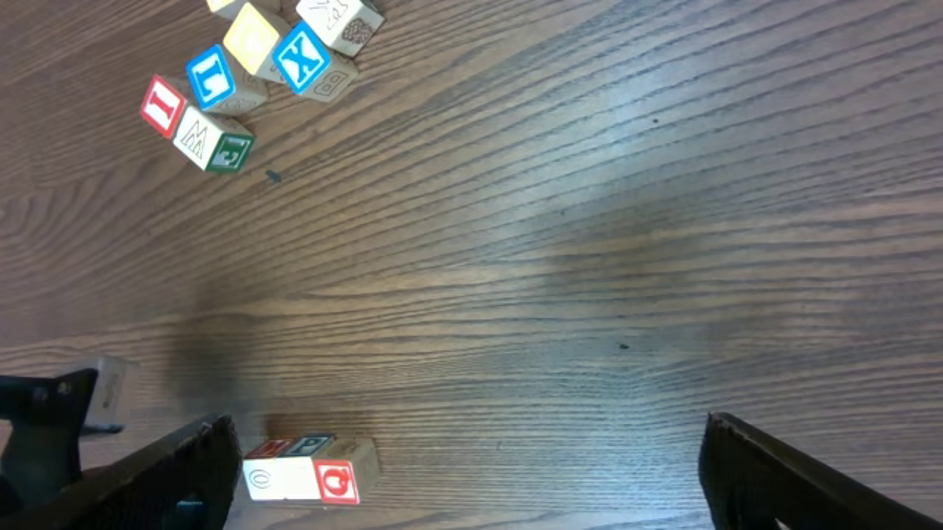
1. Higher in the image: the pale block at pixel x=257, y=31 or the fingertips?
the pale block at pixel x=257, y=31
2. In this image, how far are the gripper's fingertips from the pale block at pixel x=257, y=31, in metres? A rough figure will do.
0.27m
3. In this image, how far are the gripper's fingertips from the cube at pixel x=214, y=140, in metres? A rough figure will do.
0.28m
